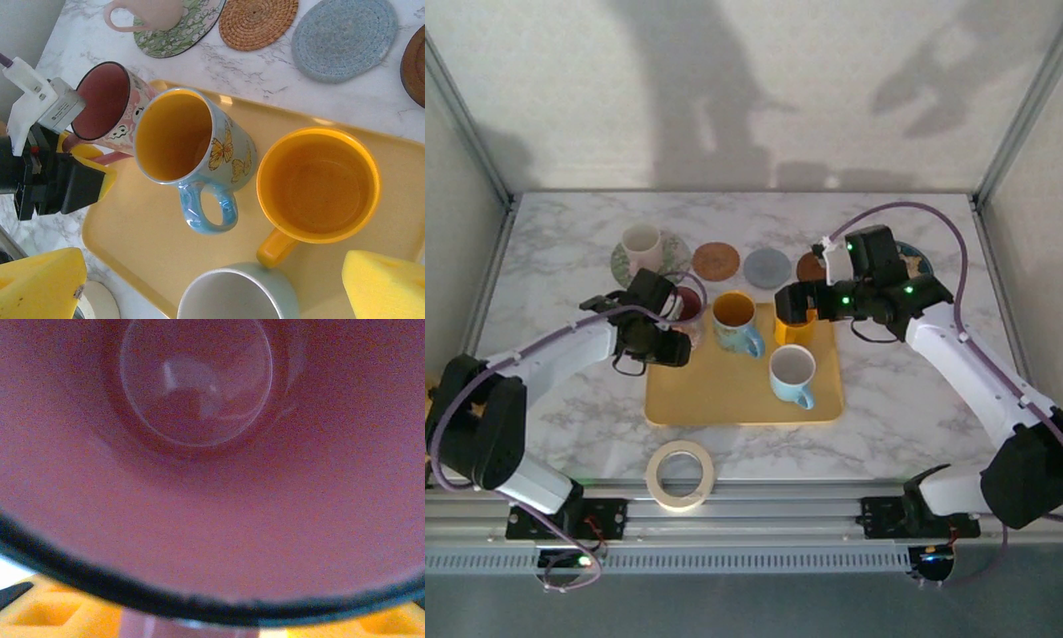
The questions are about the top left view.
open gripper how much for the orange cup at (319, 183)?
(A) 15.3 cm (B) 8.0 cm
Answer: B
Distance from the orange cup at (319, 183) to the pink cup at (107, 100)?
(A) 25.1 cm (B) 15.2 cm
Answer: A
